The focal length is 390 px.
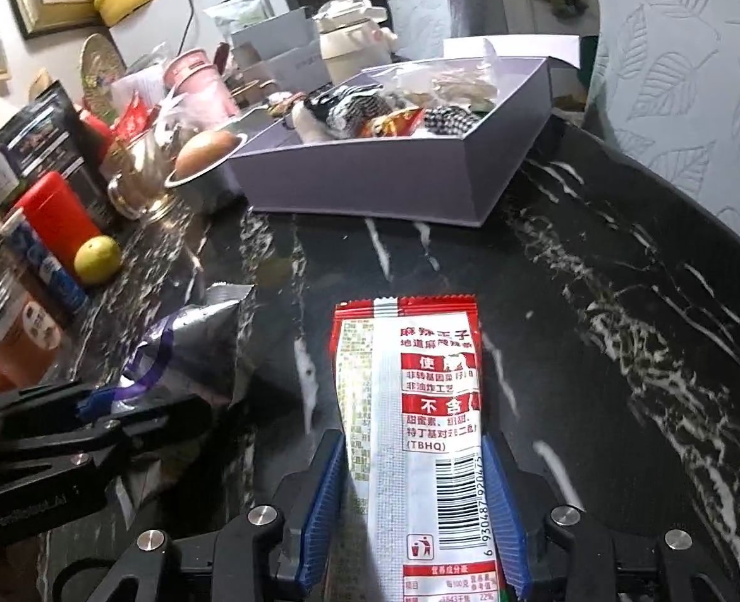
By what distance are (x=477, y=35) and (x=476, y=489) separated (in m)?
0.680

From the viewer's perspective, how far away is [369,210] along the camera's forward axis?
0.267 meters

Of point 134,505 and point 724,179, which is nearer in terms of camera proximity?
point 134,505

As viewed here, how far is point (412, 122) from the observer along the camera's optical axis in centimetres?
30.7

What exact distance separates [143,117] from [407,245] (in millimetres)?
574

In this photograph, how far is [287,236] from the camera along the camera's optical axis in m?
0.292

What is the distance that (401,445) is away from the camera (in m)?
0.115

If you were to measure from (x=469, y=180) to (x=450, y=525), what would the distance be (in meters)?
0.174

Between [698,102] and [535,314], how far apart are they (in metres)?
0.443

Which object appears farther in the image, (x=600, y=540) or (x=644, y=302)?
(x=644, y=302)

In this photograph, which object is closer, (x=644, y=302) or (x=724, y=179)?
(x=644, y=302)

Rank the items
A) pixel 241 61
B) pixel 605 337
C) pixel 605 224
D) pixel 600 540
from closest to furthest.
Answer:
pixel 600 540, pixel 605 337, pixel 605 224, pixel 241 61

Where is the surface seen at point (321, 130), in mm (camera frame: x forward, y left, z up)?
(341, 49, 161)

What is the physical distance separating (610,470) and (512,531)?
66mm

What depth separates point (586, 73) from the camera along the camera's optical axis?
161.6 cm

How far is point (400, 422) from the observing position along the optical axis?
0.121m

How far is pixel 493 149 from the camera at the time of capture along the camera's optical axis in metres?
0.220

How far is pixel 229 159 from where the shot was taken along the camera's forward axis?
0.311 m

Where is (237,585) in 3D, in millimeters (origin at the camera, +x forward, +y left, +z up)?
(54, 26, -50)

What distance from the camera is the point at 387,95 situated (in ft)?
1.120

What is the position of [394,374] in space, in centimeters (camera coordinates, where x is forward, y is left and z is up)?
(13.5, -0.8, -2.6)

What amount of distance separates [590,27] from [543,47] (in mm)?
1826

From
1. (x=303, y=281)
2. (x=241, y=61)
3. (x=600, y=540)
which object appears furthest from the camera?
(x=241, y=61)
